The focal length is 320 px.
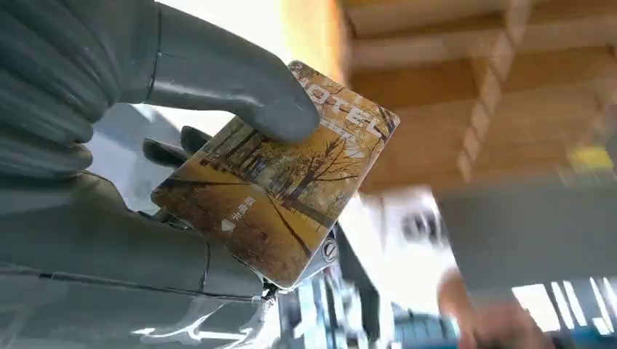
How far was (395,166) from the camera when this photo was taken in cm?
28.5

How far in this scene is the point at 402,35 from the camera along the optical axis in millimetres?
193

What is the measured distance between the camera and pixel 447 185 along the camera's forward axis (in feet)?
0.94

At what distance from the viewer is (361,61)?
20.3 centimetres

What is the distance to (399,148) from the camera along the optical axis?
0.27 metres

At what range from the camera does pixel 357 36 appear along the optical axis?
19.1 cm

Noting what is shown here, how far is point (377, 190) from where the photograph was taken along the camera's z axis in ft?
0.95
